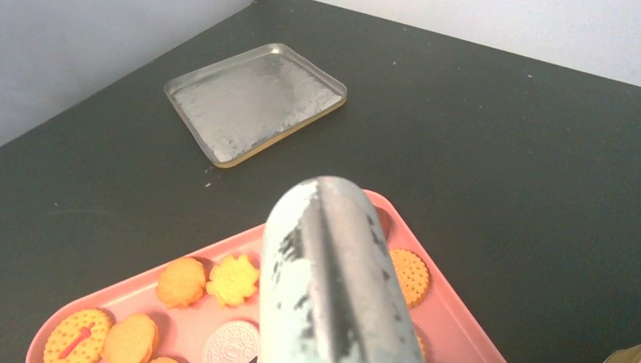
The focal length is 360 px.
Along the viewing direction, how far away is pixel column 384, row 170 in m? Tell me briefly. Roughly 0.364m from the viewpoint.
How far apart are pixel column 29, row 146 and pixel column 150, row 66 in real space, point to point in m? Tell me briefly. About 0.198m, straight-line.
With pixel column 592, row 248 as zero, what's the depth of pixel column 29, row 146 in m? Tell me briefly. 0.149m farther.
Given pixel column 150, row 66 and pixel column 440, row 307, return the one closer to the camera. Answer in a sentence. Pixel column 440, row 307 is nearer.
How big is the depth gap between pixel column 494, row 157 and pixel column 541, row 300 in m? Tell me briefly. Looks like 0.097m.
